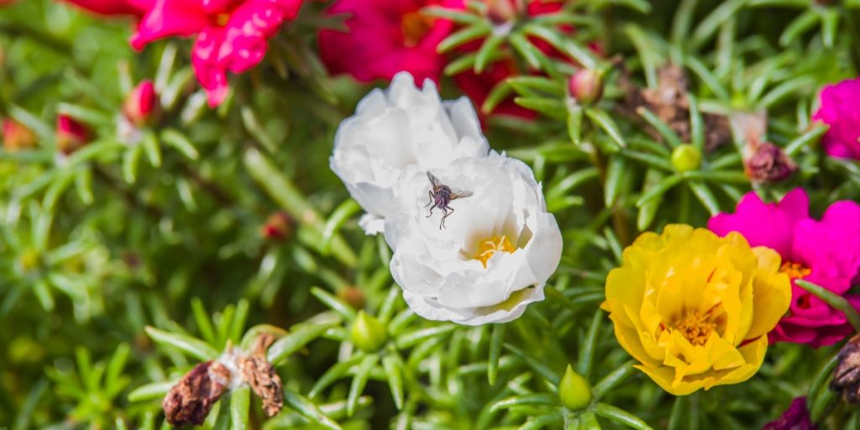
I'm wondering how far the green leaf at (183, 344) is from the fly at (443, 198). Tell me briefly.
7 centimeters or so.
Please estimate how far the white petal cluster at (479, 222) lies from the brown dried bud at (263, 376). Tell me briefly.
Somewhere around 6 centimeters.
In the real world, how long is the white petal cluster at (479, 222)? Tell me briefly.
Maybe 5 centimeters.
Test: the yellow flower at (696, 307) width greater than 2 centimeters?
Yes.
